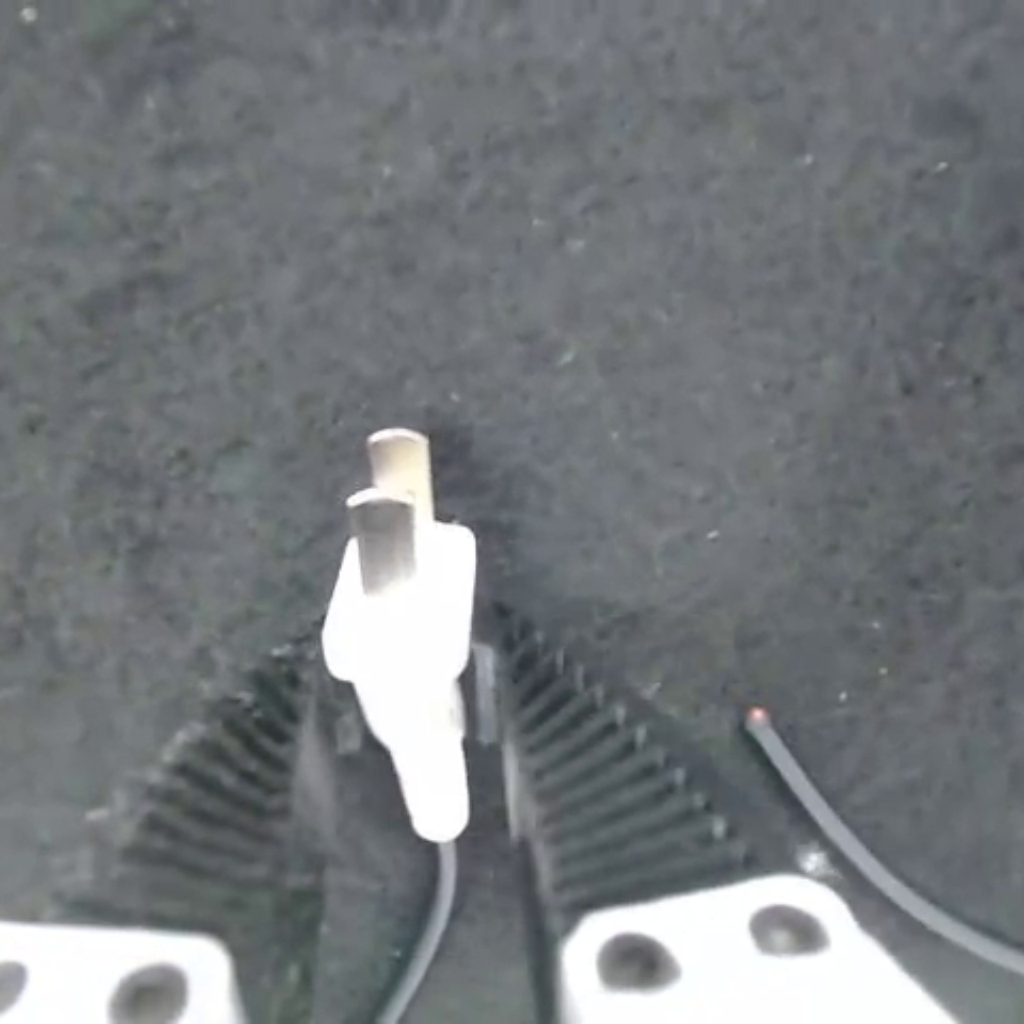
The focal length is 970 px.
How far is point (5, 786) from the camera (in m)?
0.12
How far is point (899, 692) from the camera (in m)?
0.13
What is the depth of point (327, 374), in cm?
10.9
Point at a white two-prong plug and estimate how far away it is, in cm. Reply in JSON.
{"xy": [397, 624], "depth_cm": 10.3}
